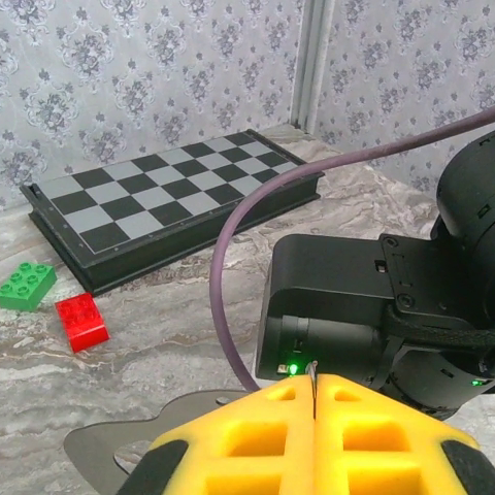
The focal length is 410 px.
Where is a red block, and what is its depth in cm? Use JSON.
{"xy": [83, 322], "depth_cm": 37.5}
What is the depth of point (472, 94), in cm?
66.1
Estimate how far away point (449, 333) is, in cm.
16.1
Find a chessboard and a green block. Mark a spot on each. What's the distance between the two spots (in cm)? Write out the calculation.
Chessboard: at (120, 221), depth ≈ 46.2 cm
Green block: at (30, 283), depth ≈ 40.0 cm
Offset across the image ≈ 9.0 cm
Depth offset = 46.2 − 40.0 = 6.2 cm
Total distance = √(offset across the image² + depth offset²) = √(9.0² + 6.2²) = 10.9 cm
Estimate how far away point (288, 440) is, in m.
0.064
